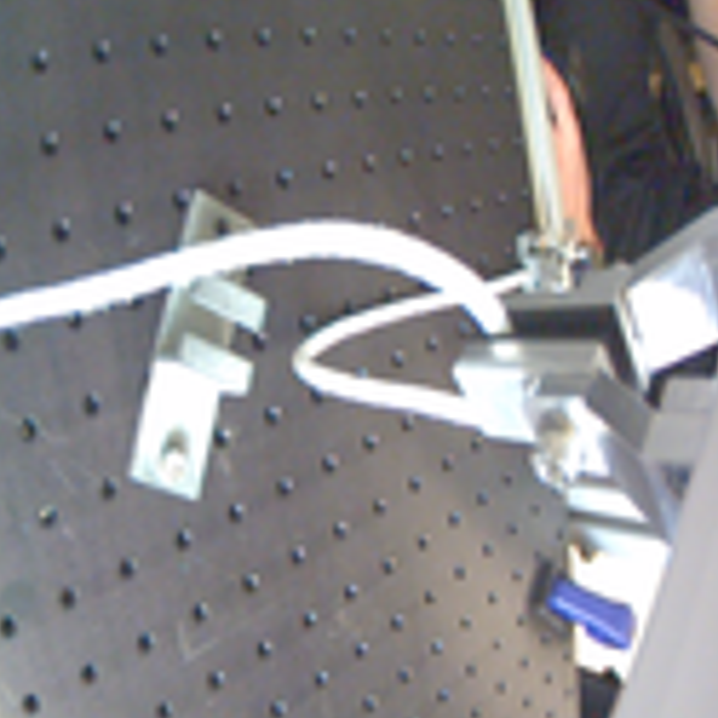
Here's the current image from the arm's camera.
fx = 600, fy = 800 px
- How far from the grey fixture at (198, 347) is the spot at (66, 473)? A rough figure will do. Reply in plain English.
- That's roughly 6 centimeters.
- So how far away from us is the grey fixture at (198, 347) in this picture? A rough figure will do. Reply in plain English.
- I'd estimate 21 centimeters.
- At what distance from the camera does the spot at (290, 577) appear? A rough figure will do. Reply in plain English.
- Estimated at 27 centimeters.
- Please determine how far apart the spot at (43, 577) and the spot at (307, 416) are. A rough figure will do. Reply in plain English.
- 13 centimeters or so.
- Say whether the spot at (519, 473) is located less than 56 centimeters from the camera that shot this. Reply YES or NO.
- YES.
